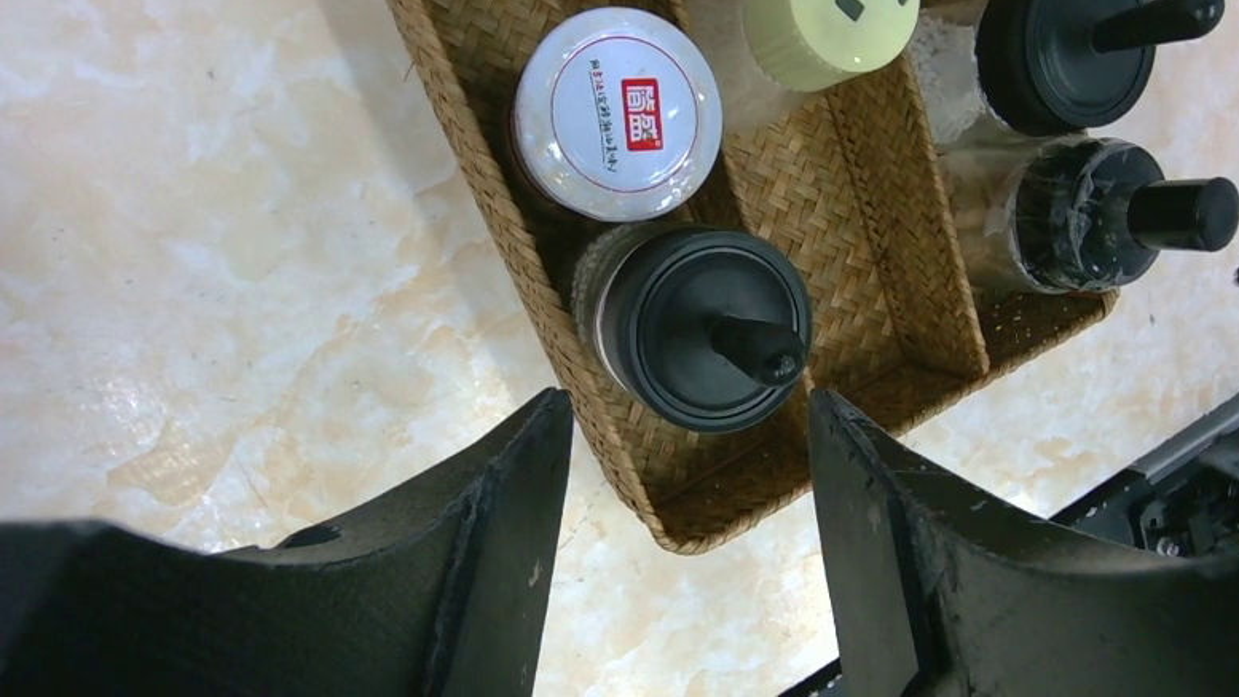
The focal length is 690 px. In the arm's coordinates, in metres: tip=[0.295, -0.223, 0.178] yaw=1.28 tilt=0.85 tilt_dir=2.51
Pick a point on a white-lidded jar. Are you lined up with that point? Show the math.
White-lidded jar: at (617, 110)
Where the gripper would land if lowered vertically: (623, 367)
Gap right in the picture ≈ 0.001 m
Gap up in the picture ≈ 0.074 m
Picture right, in the arm's axes = (cos(yaw), sin(yaw)) = (cos(1.28), sin(1.28)) = (0.287, 0.958)
Picture up, in the arm's axes = (-sin(yaw), cos(yaw)) = (-0.958, 0.287)
Move = gap right × picture right + gap up × picture up = 0.001 × (0.287, 0.958) + 0.074 × (-0.958, 0.287) = (-0.071, 0.022) m
Target = tip + move = (0.295, -0.223) + (-0.071, 0.022) = (0.224, -0.201) m
Distance to move = √((-0.071)² + 0.022²) = 0.074 m
Lined up (within 0.02 m)? 0.074 ≥ 0.02, so no
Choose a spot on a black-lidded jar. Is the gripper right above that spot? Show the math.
Black-lidded jar: at (692, 307)
Where the gripper would land if lowered vertically: (623, 367)
Gap right in the picture ≈ 0.019 m
Gap up in the picture ≈ 0.017 m
Picture right, in the arm's axes = (cos(yaw), sin(yaw)) = (cos(1.28), sin(1.28)) = (0.287, 0.958)
Picture up, in the arm's axes = (-sin(yaw), cos(yaw)) = (-0.958, 0.287)
Move = gap right × picture right + gap up × picture up = 0.019 × (0.287, 0.958) + 0.017 × (-0.958, 0.287) = (-0.011, 0.023) m
Target = tip + move = (0.295, -0.223) + (-0.011, 0.023) = (0.284, -0.200) m
Distance to move = √((-0.011)² + 0.023²) = 0.025 m
Lined up (within 0.02 m)? 0.025 ≥ 0.02, so no
